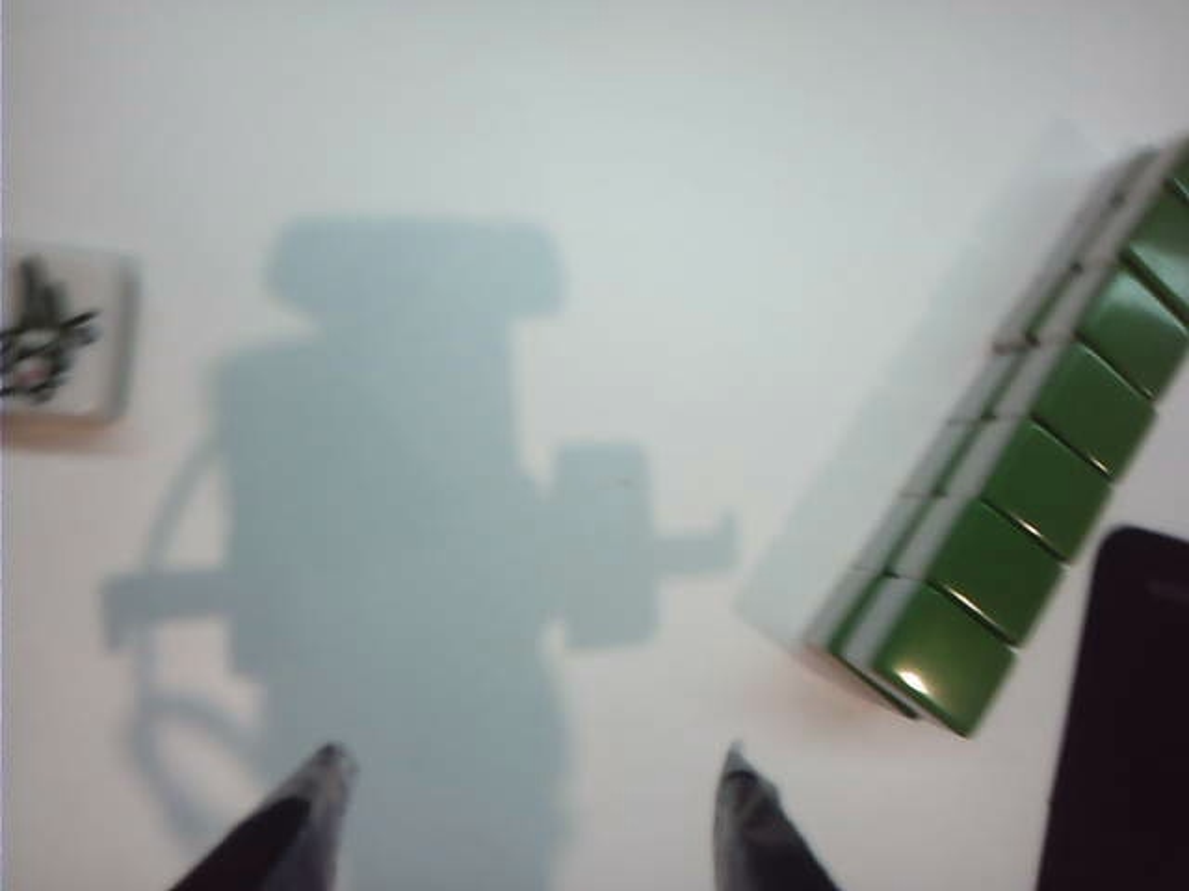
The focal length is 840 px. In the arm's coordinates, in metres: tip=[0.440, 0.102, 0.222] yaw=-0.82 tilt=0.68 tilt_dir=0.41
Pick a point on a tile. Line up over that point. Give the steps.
Tile: pixel (963, 548)
Where the gripper would land: (430, 633)
Error right in the image ≈ 0.164 m
Error up in the image ≈ 0.030 m
Image right, in the arm's axes = (cos(yaw), sin(yaw)) = (cos(-0.82), sin(-0.82)) = (0.682, -0.731)
Image up, in the arm's axes = (-sin(yaw), cos(yaw)) = (0.731, 0.682)
Move = error right × image right + error up × image up = 0.164 × (0.682, -0.731) + 0.030 × (0.731, 0.682) = (0.134, -0.099) m
Target = tip + move = (0.440, 0.102) + (0.134, -0.099) = (0.574, 0.003) m
Length of the move = √(0.134² + (-0.099)²) = 0.167 m
Lined up to begin with (within 0.02 m)? 0.167 ≥ 0.02, so no
